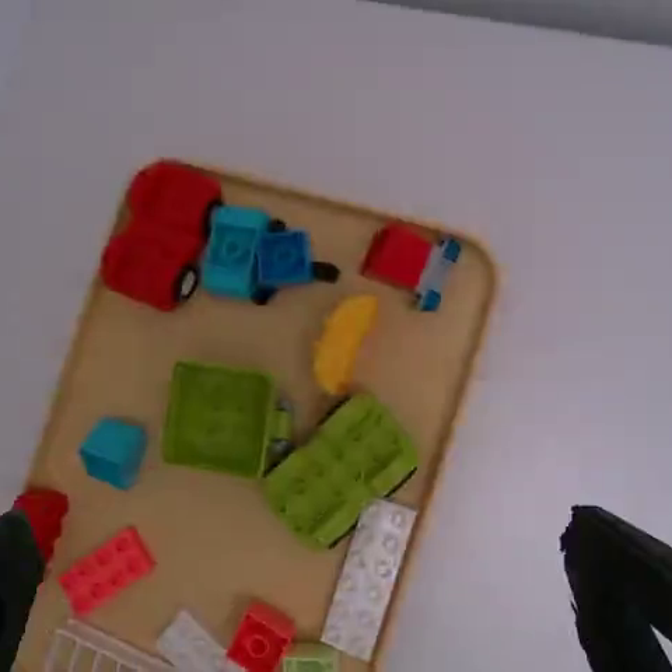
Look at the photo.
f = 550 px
Advance the TCP 0.09 metres along its approach direction: would it remain short of the blue block at (112, 451)? (Y/N)
Answer: Y.
Which way, and how far, should the hand shift sideways to be centered on the blue block at (112, 451)?
Answer: 0.123 metres left.
